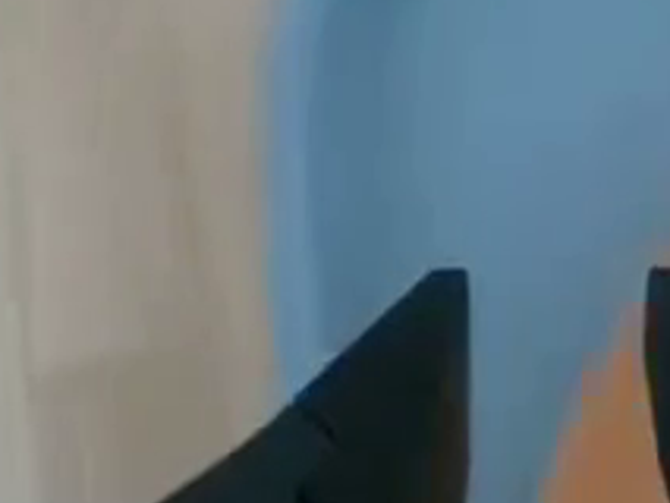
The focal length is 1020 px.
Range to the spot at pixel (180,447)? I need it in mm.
It's roughly 231 mm from the lens.
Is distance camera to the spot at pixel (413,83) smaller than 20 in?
yes
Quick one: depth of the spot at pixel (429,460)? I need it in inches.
I'd estimate 3.1 in.
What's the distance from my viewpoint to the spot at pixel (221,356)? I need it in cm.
Around 23.2 cm.
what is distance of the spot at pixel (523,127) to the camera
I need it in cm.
22.1 cm or so.
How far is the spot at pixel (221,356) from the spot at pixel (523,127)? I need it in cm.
roughly 8.4 cm
